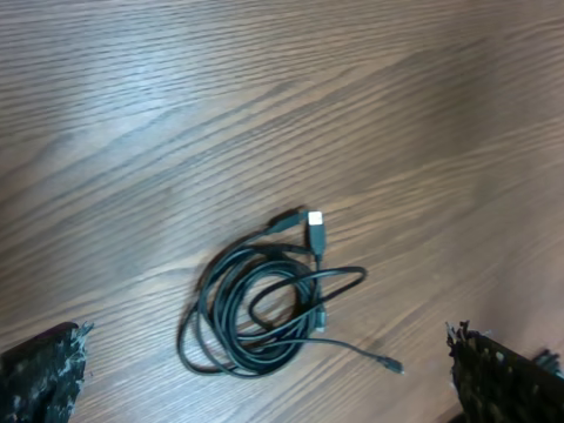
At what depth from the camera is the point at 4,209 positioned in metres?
0.258

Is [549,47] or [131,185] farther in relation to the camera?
[549,47]

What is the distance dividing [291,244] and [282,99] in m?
0.134

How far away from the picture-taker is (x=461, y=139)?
45.0 centimetres

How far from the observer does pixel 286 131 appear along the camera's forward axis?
346 millimetres

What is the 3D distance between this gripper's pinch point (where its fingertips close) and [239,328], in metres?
0.275

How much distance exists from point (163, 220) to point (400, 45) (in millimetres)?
290

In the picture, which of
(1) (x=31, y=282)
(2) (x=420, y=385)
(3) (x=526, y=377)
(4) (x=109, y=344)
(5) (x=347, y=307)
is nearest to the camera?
(3) (x=526, y=377)

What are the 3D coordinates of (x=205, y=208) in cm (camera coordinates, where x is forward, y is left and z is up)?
(32.3, 6.5, 0.2)

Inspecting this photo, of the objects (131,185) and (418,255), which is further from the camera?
(418,255)

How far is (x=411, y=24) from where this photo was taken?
391 mm

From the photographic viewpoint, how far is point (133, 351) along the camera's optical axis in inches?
12.37

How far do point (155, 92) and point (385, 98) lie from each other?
22.8 centimetres

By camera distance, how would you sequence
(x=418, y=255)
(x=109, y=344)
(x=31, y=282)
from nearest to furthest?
(x=31, y=282), (x=109, y=344), (x=418, y=255)

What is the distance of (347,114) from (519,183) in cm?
29.8

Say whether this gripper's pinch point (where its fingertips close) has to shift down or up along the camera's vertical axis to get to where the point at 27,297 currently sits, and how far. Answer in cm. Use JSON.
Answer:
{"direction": "down", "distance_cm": 2.9}

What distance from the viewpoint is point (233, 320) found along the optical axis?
332 mm

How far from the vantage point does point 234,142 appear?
1.069 feet

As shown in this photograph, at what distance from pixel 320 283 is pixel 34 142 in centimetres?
26.6

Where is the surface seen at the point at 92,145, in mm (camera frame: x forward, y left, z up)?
(277, 140, 49)

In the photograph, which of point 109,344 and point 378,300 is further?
point 378,300

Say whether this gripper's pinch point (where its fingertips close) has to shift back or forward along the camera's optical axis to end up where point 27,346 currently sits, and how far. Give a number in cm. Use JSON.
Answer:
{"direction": "back", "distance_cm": 2.0}

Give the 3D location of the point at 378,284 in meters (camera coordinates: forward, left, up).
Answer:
(0.428, -0.108, -0.082)

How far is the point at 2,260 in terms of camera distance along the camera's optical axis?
26.2cm

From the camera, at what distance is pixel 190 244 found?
32.2cm

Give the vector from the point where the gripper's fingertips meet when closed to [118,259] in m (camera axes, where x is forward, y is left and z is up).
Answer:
(0.202, 0.126, -0.004)

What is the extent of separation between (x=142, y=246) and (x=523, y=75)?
494 mm
